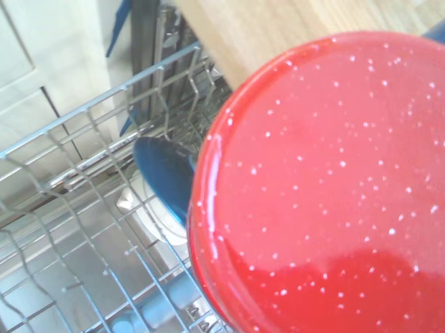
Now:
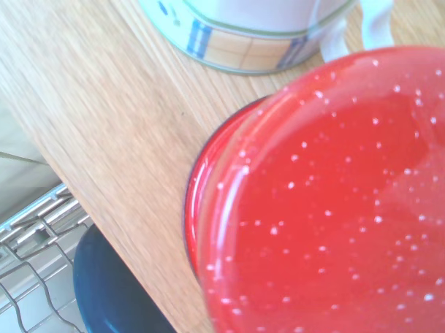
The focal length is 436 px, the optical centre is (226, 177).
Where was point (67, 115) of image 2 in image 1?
out of view
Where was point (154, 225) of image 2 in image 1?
[252, 43]
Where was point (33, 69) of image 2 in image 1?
out of view
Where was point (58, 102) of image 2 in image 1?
out of view
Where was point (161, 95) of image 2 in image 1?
out of view
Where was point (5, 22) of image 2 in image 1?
out of view
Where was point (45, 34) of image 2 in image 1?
out of view
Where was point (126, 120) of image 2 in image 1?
out of view
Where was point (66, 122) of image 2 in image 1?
out of view
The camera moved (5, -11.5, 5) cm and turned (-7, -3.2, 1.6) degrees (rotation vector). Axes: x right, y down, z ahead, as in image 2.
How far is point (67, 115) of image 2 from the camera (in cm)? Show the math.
Match in image 1: out of view, so can't triangulate
Estimated depth ~ 16.0 cm
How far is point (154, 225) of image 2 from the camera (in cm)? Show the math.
Match in image 1: (252, 43)
Lens distortion: small
Without the rotation = (252, 43) rotated by (7, 3.2, -1.6) degrees = (274, -20)
Disparity in y = -20 - 225 = -245 px
Pixels from centre = -20 - 177 = -197 px
Depth = (focal length * move down - pixels from centre * move ahead) / disparity = (436 * (-11.5) - (-197) * 5) / (-245) = (-5014 - (-985)) / (-245) = -4029 / (-245) = 16.4 cm
